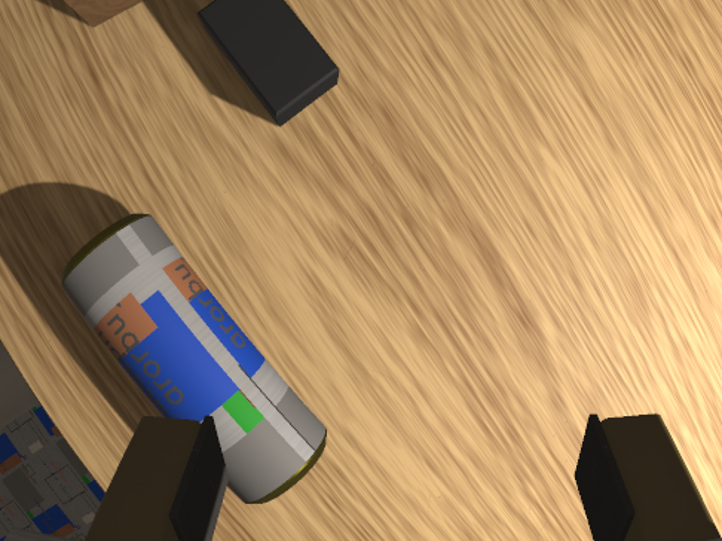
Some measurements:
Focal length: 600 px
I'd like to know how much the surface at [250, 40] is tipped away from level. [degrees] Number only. 0
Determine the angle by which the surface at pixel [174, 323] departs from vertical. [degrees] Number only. 63
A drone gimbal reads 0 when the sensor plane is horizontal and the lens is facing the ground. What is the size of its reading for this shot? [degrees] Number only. 6
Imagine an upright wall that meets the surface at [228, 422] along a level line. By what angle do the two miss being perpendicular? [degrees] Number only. 5
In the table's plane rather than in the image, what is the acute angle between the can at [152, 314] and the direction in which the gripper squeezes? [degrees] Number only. 52
